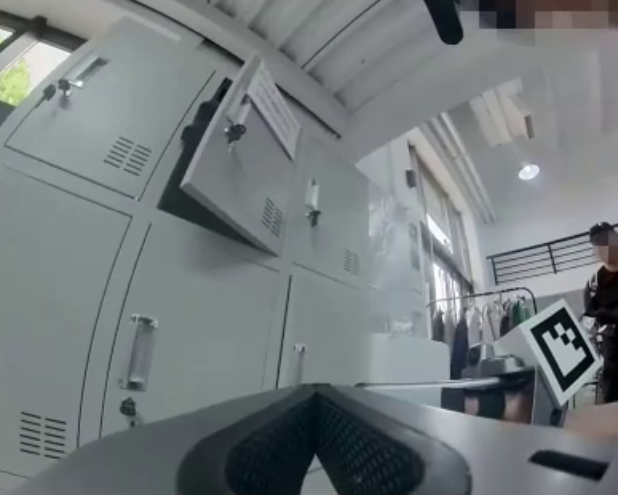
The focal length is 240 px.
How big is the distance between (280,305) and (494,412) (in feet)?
1.355

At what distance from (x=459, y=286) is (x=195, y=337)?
4761 millimetres

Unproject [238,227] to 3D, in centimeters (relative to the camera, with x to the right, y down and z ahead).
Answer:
(-12.4, -3.6, 41.7)

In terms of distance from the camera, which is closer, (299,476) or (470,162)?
(299,476)

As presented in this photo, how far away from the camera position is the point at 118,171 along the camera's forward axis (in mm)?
338

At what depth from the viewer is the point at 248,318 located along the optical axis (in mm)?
430

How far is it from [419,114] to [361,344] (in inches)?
60.64

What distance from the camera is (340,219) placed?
70.5cm

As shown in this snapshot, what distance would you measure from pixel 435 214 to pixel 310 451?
478.2cm

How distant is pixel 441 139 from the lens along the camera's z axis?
4309 mm

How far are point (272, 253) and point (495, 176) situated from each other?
20.263ft

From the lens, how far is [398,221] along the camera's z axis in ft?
3.756

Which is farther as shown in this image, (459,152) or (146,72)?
(459,152)

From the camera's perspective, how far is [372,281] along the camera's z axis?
0.865 metres

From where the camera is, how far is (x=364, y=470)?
0.064 meters

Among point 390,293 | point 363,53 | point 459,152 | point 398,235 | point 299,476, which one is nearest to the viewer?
point 299,476

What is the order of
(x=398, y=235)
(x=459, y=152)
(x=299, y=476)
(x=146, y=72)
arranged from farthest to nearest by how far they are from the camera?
(x=459, y=152) > (x=398, y=235) > (x=146, y=72) > (x=299, y=476)

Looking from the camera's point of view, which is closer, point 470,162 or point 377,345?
point 377,345

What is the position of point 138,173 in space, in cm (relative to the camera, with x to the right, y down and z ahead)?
(-29.5, -13.2, 36.1)

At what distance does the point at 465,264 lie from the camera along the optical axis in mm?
4815

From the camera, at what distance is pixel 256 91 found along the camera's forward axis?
487mm

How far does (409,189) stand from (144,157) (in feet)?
8.557

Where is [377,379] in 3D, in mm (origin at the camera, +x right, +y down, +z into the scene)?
(189, 360, 592)
